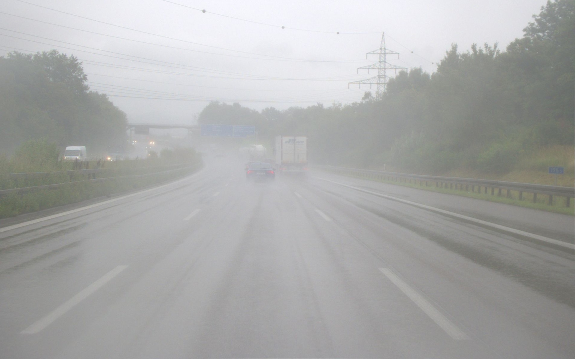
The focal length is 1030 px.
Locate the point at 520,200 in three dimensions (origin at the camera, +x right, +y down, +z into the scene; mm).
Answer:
(8523, 886, 37257)

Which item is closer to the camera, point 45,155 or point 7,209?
point 7,209

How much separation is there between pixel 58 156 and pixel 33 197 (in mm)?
12666

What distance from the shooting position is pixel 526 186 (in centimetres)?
3732

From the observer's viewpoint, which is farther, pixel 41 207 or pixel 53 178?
pixel 53 178

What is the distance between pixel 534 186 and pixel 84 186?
1622 cm

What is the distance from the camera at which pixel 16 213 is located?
26.3 m

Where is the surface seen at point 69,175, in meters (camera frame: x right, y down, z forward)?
(-7.56, -0.01, 35.81)

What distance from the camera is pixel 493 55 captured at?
76.0 metres

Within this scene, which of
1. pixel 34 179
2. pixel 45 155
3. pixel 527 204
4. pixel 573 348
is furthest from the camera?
pixel 45 155

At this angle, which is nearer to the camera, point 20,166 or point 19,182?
point 19,182

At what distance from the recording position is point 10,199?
27.1 metres

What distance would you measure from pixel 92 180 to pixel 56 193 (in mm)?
7094

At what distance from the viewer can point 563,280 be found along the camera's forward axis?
121 feet

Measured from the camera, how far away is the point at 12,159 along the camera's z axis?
105ft

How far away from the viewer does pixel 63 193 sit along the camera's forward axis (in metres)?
32.7

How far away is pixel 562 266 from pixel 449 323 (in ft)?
92.9

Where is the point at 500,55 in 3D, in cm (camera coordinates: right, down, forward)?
(1601, -892, 7649)

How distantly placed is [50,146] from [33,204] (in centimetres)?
1395

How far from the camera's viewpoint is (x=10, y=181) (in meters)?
27.6

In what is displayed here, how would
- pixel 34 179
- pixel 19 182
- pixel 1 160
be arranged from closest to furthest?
1. pixel 19 182
2. pixel 34 179
3. pixel 1 160

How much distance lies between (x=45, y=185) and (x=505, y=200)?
1749 cm

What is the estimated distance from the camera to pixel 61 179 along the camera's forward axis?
3417 cm
